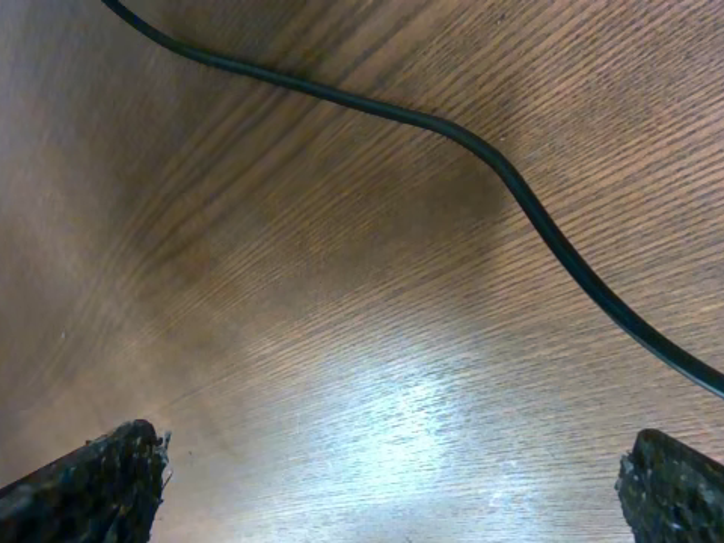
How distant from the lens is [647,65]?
4.83 inches

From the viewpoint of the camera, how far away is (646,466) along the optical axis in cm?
8.5

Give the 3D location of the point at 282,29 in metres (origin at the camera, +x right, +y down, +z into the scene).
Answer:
(-0.028, -0.088, 0.179)

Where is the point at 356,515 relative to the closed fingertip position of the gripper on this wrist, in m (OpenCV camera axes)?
(-0.010, 0.111, 0.198)

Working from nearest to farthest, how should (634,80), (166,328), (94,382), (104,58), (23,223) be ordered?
(634,80)
(104,58)
(166,328)
(23,223)
(94,382)

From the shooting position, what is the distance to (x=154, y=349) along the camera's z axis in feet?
1.106

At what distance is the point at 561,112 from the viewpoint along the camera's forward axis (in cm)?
13.9

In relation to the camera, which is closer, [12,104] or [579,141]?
[579,141]

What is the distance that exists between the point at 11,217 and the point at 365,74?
12.78 inches

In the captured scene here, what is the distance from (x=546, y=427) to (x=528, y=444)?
14 millimetres

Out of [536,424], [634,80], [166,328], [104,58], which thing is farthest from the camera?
[166,328]

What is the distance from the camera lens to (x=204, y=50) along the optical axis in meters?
0.203

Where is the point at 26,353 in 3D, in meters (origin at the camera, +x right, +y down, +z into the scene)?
(-0.312, 0.077, 0.478)

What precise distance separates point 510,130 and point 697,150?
5.2cm

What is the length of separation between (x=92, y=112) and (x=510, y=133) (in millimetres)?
221

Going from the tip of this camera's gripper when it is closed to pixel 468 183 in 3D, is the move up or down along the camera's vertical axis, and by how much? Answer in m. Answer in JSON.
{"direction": "up", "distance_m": 0.065}

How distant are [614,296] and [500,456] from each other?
96 mm

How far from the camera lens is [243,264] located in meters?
0.248

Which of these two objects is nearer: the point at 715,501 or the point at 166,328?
the point at 715,501

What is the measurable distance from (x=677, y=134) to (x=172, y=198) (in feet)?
0.734

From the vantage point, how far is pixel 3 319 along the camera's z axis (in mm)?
470

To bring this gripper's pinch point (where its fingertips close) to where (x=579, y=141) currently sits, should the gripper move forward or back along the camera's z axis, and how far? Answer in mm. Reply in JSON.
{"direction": "forward", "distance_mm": 45}

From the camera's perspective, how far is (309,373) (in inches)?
10.12

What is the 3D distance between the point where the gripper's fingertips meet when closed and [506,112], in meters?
0.106

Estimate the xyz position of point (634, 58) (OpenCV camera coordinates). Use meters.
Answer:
(0.072, -0.057, 0.124)

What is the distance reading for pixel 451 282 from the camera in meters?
0.186

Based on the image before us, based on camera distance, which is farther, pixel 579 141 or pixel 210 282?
pixel 210 282
